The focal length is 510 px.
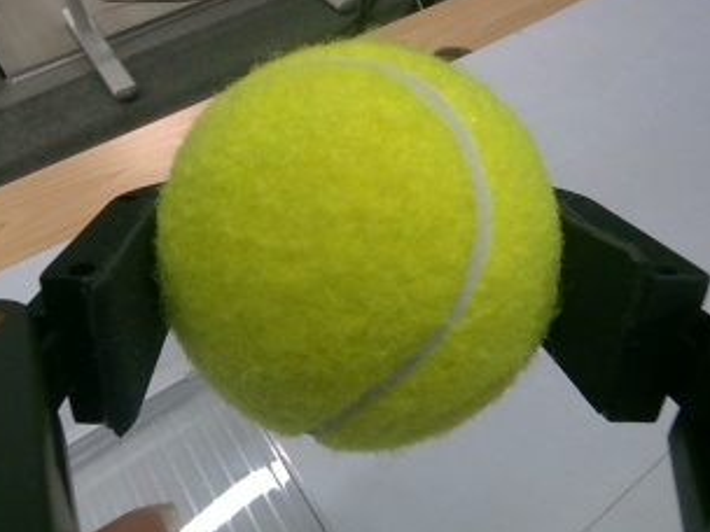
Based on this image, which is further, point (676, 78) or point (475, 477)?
point (676, 78)

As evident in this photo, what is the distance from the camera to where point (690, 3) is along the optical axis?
52.4cm

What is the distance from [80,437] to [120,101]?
4.840 feet

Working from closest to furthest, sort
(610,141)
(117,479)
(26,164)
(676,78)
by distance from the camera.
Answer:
1. (117,479)
2. (610,141)
3. (676,78)
4. (26,164)

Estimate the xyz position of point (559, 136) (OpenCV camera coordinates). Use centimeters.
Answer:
(15.4, -9.9, 39.6)

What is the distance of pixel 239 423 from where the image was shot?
25.4 cm

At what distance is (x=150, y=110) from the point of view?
1455mm

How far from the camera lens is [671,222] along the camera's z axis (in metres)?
0.353

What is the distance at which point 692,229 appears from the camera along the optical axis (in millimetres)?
351

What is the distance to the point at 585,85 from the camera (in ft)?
1.432

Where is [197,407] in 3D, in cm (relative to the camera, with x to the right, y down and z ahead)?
(-8.2, 7.3, 25.7)

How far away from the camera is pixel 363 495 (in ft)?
0.788

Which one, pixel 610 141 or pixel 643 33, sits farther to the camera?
pixel 643 33

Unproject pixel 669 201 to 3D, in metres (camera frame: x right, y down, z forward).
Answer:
(0.215, -0.044, 0.364)

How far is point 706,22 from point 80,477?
0.630 meters

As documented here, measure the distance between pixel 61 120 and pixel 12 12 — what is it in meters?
0.608

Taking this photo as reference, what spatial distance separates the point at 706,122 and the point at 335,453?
38.7 cm

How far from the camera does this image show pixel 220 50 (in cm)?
164.9

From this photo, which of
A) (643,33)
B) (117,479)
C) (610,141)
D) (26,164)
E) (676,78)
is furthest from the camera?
(26,164)

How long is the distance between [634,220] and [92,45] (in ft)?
5.703

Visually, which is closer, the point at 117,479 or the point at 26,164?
the point at 117,479

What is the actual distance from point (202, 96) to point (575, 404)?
148.2cm

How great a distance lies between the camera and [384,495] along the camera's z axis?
241 mm
